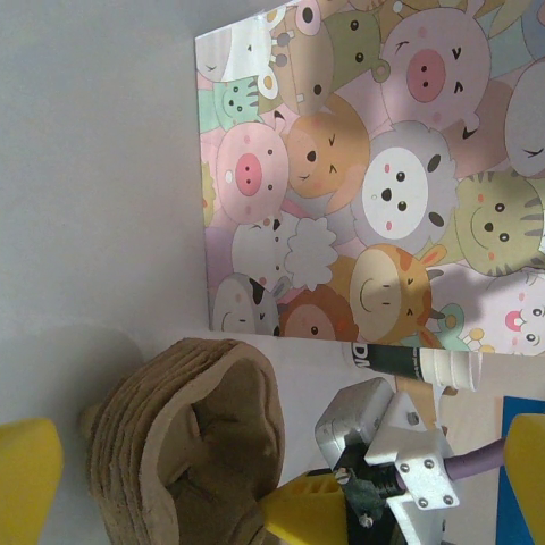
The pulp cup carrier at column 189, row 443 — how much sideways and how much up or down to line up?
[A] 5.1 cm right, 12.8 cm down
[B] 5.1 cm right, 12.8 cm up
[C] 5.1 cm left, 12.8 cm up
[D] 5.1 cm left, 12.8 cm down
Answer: [D]
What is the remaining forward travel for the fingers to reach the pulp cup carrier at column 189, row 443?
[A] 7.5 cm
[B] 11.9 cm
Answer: [B]
